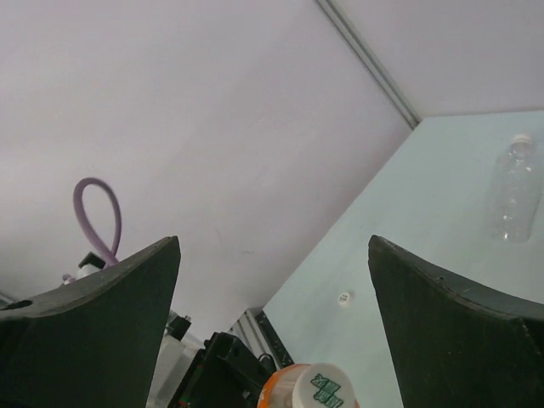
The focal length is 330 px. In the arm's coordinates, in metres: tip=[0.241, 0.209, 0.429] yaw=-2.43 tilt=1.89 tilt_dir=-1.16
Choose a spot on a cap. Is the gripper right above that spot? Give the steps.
Cap: pixel (324, 386)
Where the gripper would land: below the image
Error right in the image ≈ -0.040 m
Error up in the image ≈ -0.004 m
Image right, in the arm's axes = (cos(yaw), sin(yaw)) = (cos(-2.43), sin(-2.43)) = (-0.757, -0.653)
Image up, in the arm's axes = (-sin(yaw), cos(yaw)) = (0.653, -0.757)
Move = error right × image right + error up × image up = -0.040 × (-0.757, -0.653) + (-0.004) × (0.653, -0.757) = (0.028, 0.029) m
Goal = tip + move = (0.241, 0.209) + (0.028, 0.029) = (0.269, 0.238) m
Distance to move = √(0.028² + 0.029²) = 0.040 m
Lined up (within 0.02 m)? 0.040 ≥ 0.02, so no
